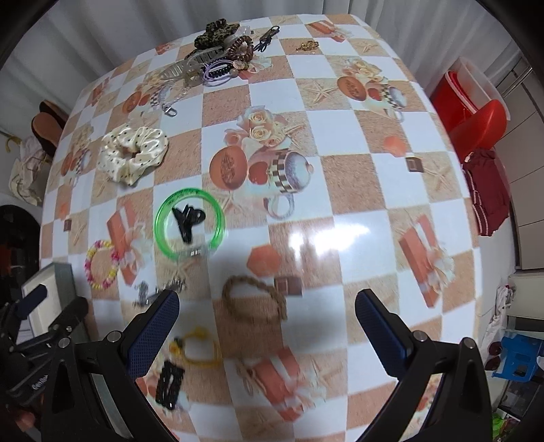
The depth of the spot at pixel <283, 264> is 19.7 cm.
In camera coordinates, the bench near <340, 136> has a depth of 21.2 cm.
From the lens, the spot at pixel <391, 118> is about 21.0 cm away.
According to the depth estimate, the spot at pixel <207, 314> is 19.5 cm from the camera.
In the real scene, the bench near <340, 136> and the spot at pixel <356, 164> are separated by 3.8 cm, point to point.
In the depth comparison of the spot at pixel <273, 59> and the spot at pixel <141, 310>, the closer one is the spot at pixel <141, 310>.
